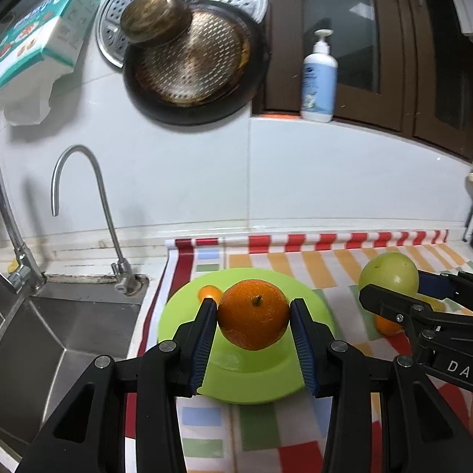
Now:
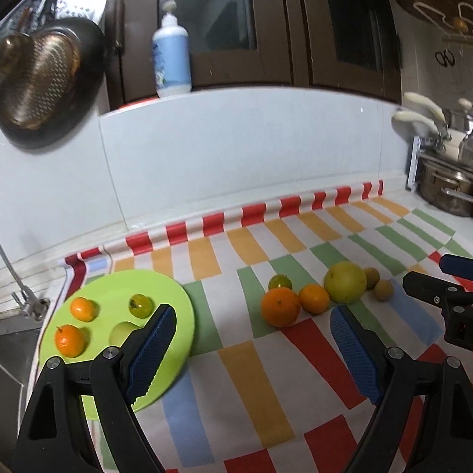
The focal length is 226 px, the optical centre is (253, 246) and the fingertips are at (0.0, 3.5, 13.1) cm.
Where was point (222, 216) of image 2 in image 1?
[335, 236]
